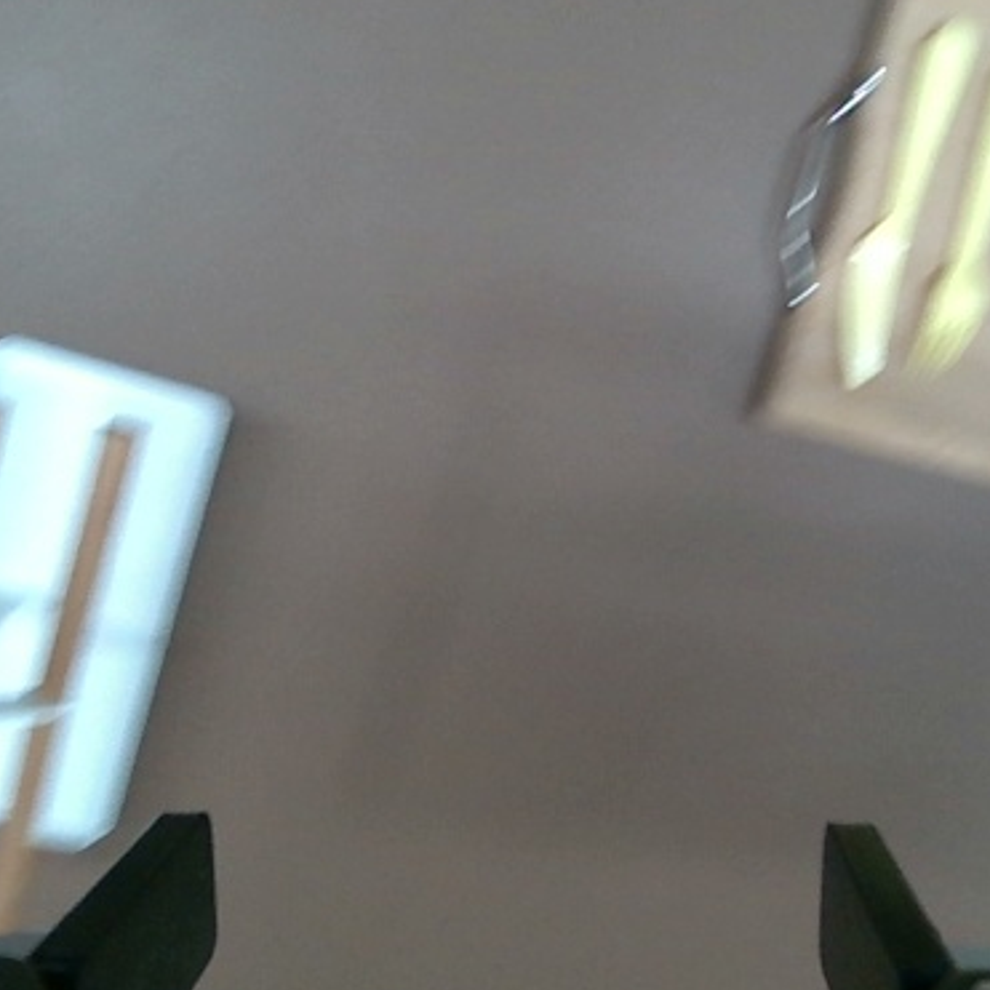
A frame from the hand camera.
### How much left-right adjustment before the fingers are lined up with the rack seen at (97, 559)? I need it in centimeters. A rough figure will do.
18 cm to the left

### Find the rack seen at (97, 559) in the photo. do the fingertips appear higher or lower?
lower

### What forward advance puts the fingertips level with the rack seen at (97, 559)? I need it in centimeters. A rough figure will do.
about 23 cm

